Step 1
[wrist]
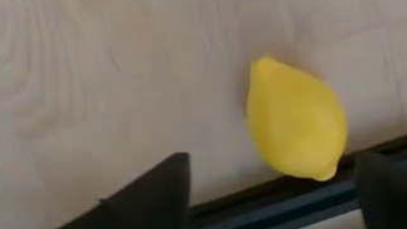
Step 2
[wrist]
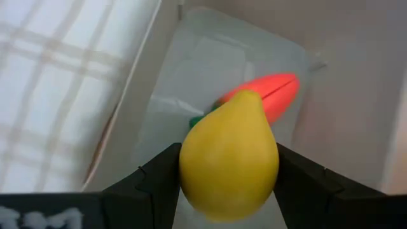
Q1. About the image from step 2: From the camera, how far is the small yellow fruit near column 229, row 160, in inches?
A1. about 2.8 inches

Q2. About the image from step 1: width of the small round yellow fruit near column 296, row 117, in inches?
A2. about 1.7 inches

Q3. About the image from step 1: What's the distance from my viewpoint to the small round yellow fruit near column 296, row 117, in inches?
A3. about 6.5 inches

